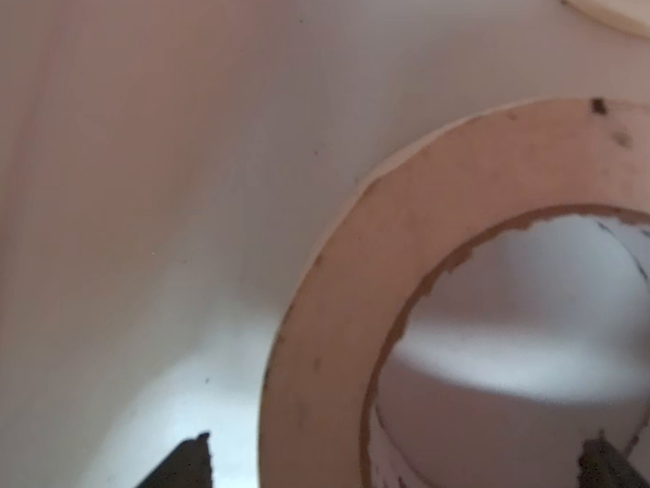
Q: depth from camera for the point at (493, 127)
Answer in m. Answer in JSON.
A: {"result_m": 0.087}
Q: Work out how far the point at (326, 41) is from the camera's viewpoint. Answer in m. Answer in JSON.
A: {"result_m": 0.126}
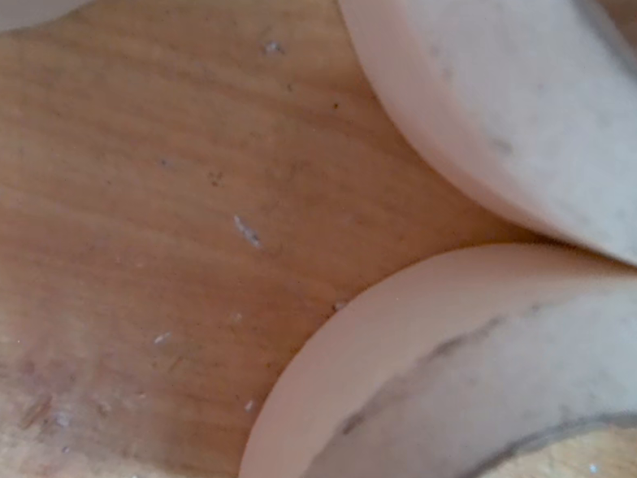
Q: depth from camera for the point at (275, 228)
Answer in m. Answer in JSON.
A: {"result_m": 0.103}
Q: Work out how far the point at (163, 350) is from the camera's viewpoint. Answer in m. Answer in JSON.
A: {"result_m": 0.104}
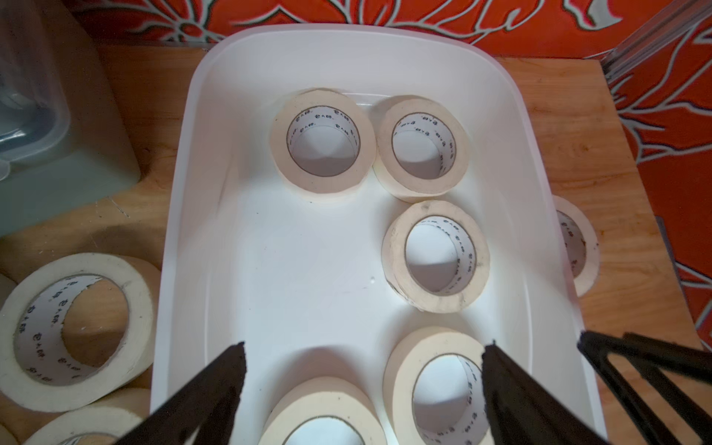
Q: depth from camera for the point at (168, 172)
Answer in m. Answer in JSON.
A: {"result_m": 0.278}
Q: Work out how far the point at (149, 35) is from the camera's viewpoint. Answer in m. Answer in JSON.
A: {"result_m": 0.317}
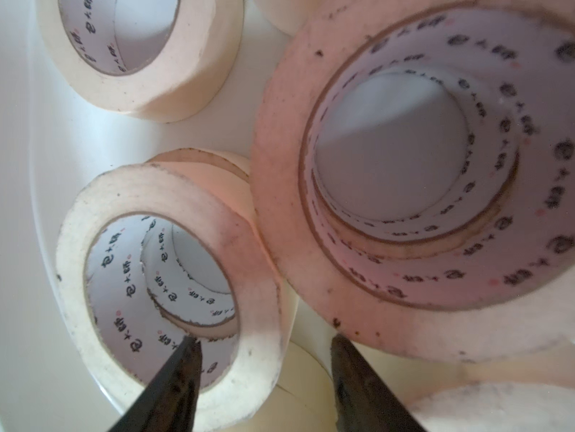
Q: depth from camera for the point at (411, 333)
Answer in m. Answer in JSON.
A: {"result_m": 0.084}
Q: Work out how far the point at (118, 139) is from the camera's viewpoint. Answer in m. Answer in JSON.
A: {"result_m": 0.171}
